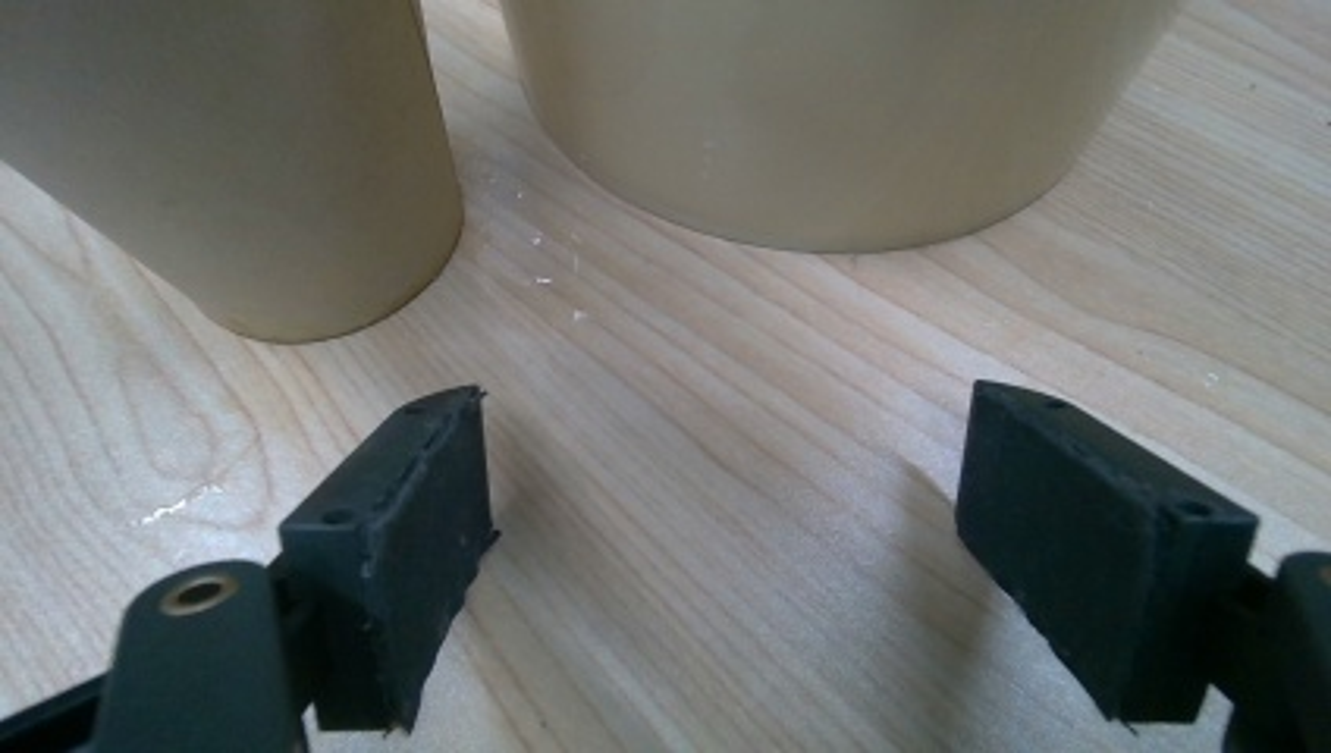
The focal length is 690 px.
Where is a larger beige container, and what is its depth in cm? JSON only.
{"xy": [805, 123], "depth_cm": 10.5}
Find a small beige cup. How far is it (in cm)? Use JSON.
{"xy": [224, 123], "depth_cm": 8.0}
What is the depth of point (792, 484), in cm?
10.7
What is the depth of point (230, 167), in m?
0.09
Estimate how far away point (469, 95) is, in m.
0.15
